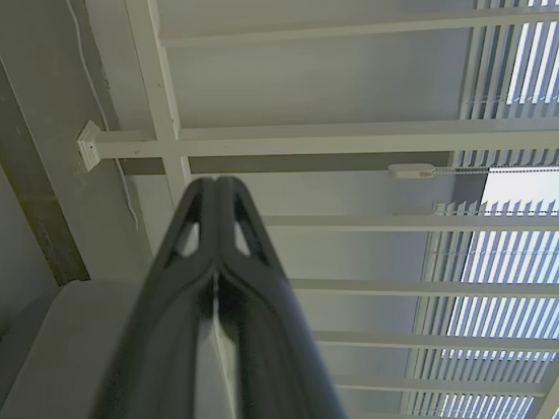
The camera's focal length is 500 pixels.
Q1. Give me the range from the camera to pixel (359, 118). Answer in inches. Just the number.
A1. 43.2

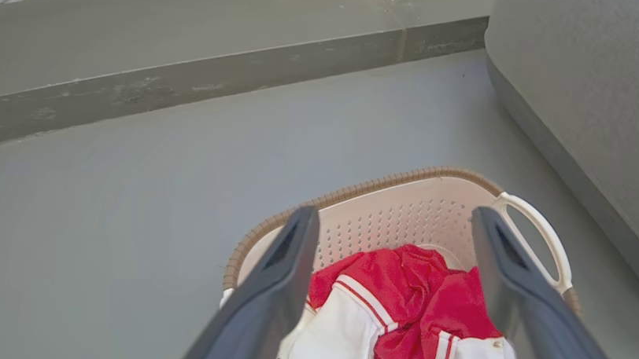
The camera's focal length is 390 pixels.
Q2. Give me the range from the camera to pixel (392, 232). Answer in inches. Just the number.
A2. 17.6

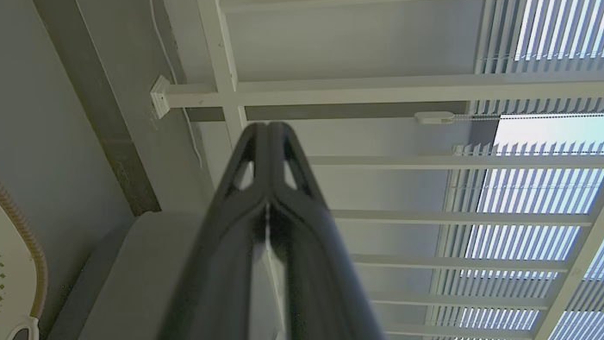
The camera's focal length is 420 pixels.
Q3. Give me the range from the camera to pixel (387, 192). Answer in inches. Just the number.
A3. 49.4

